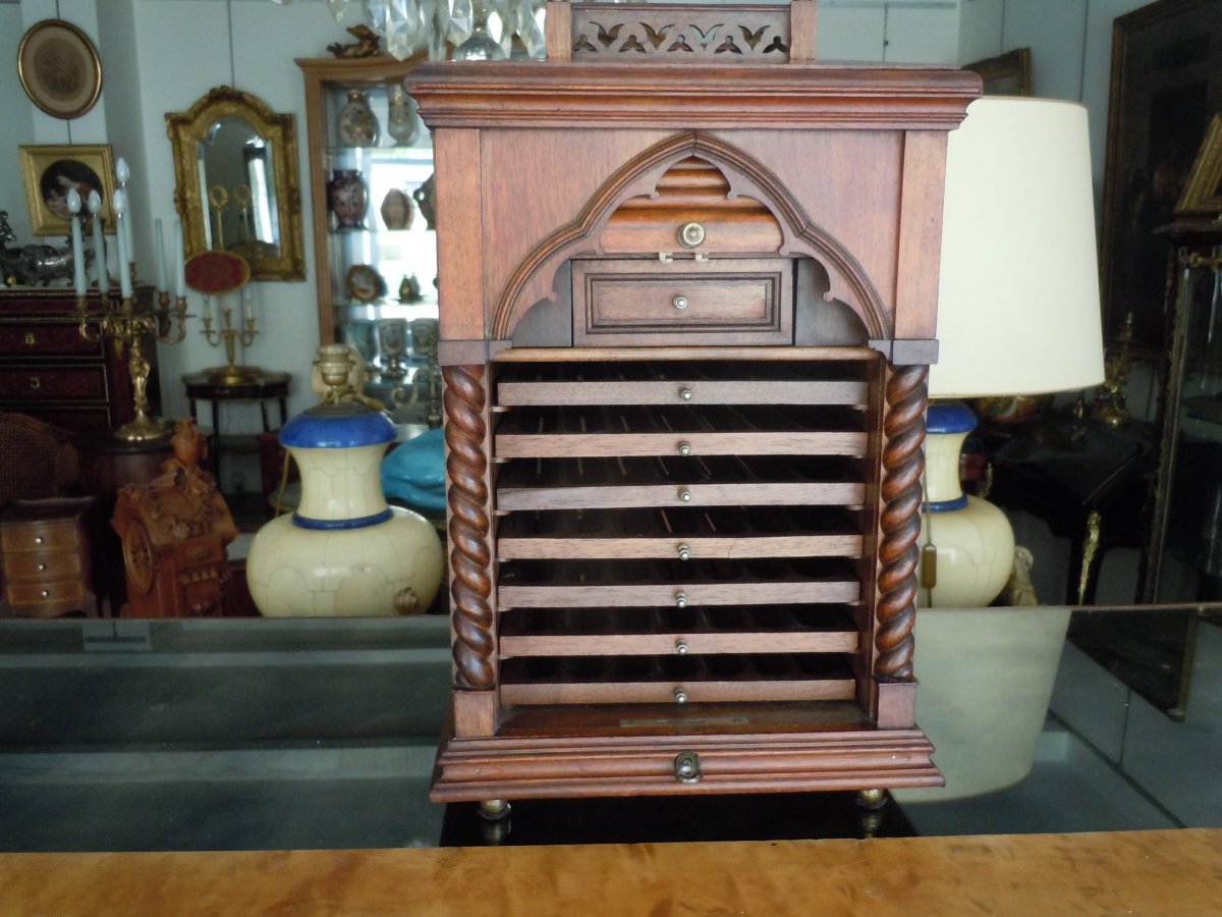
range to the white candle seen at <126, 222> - 3.04 meters
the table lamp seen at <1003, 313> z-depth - 1.65 meters
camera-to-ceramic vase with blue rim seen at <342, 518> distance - 1.85 meters
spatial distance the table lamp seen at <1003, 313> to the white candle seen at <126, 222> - 2.07 meters
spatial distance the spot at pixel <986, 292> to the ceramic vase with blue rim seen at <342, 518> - 0.85 meters
